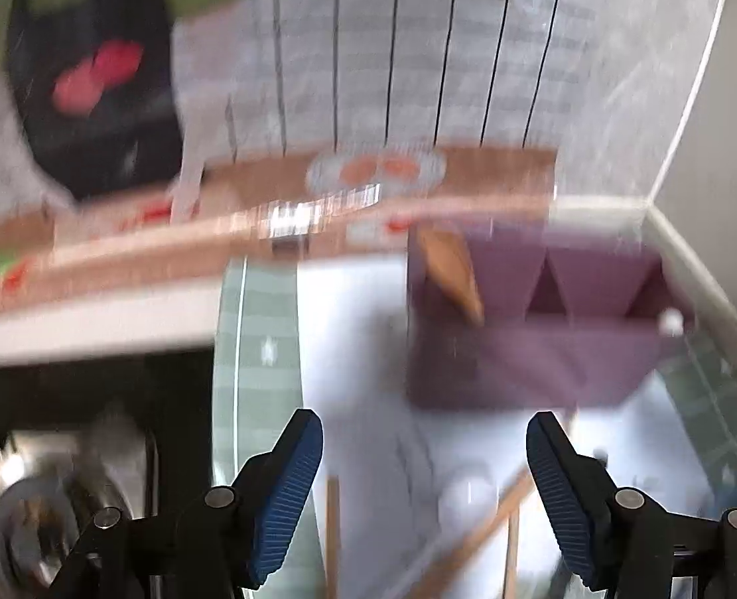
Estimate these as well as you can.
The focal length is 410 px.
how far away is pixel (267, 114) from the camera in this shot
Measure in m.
0.280 meters
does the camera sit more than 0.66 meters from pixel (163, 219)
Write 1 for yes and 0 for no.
0
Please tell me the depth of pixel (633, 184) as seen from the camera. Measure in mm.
361 millimeters
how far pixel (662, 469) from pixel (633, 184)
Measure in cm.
29.7 centimeters
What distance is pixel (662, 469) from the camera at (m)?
0.231 meters
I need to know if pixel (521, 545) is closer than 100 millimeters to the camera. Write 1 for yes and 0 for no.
0
